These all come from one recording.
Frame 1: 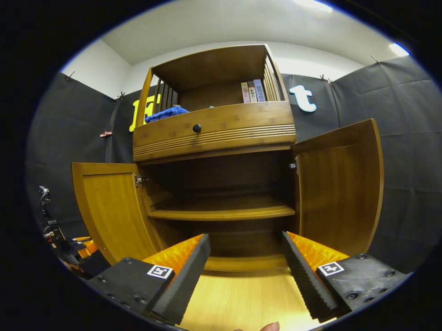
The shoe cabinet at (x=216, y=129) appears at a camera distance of 42.6 cm.
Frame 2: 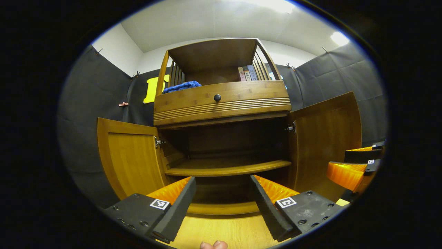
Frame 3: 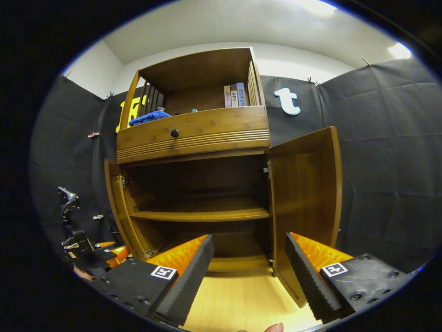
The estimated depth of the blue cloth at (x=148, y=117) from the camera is 50.7 cm.
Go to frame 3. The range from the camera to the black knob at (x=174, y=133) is 43.0 cm.
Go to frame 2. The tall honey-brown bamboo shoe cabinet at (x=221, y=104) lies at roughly 40.4 cm from the camera.
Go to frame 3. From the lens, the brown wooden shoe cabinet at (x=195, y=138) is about 44.2 cm away.
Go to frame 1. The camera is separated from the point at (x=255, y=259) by 50.8 cm.
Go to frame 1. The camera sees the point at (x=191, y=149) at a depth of 44.1 cm.
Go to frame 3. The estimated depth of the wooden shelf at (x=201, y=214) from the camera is 50.5 cm.
